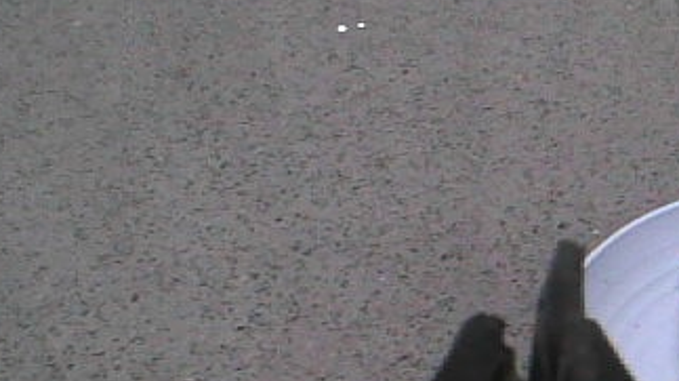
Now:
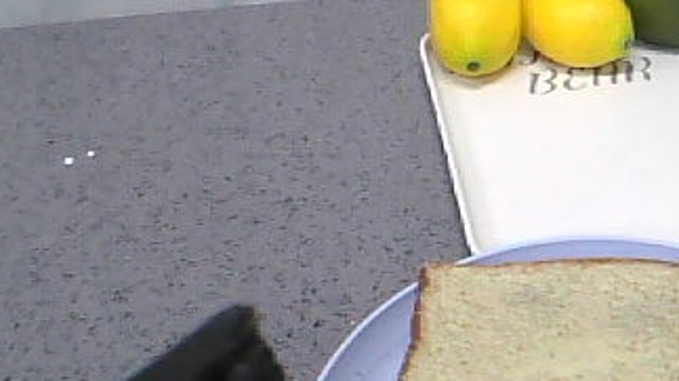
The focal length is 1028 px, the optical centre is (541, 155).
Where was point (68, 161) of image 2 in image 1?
[341, 28]
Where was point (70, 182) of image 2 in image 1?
[342, 48]
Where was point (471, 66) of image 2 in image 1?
out of view
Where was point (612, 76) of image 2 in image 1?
out of view
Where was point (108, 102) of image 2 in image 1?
out of view
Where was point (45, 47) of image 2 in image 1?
out of view
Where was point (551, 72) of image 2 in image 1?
out of view
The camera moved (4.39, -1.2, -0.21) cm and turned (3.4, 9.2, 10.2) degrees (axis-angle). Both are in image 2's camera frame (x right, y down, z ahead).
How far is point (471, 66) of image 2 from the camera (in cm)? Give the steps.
Match in image 1: out of view, so can't triangulate
Estimated depth ≈ 62.2 cm
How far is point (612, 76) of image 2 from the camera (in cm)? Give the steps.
Match in image 1: out of view, so can't triangulate
Estimated depth ≈ 64.5 cm
